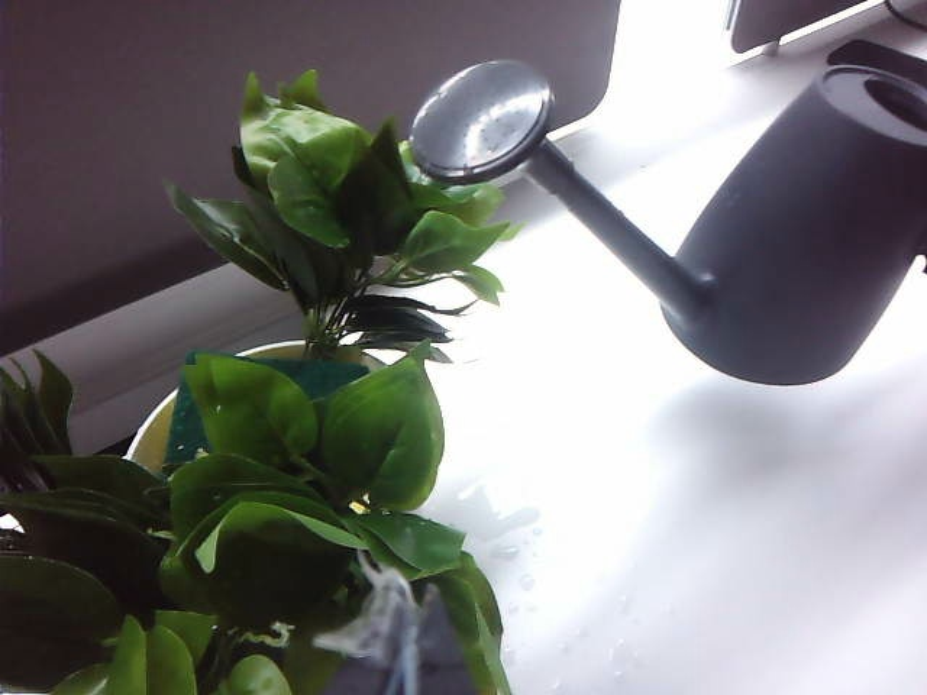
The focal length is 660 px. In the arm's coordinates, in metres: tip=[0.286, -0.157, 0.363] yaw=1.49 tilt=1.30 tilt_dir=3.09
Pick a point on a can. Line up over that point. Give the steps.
Can: pixel (811, 246)
Going straight down, the gripper lands: below the image
Offset right in the image ≈ 0.182 m
Offset up in the image ≈ 0.265 m
Image right, in the arm's axes = (cos(yaw), sin(yaw)) = (cos(1.49), sin(1.49)) = (0.081, 0.997)
Image up, in the arm's axes = (-sin(yaw), cos(yaw)) = (-0.997, 0.081)
Move = offset right * image right + offset up * image up = 0.182 * (0.081, 0.997) + 0.265 * (-0.997, 0.081) = (-0.249, 0.203) m
New position = tip + move = (0.286, -0.157) + (-0.249, 0.203) = (0.037, 0.046) m
Length of the move = sqrt((-0.249)^2 + 0.203^2) = 0.321 m
Lined up to begin with (within 0.02 m)? 0.321 >= 0.02, so no
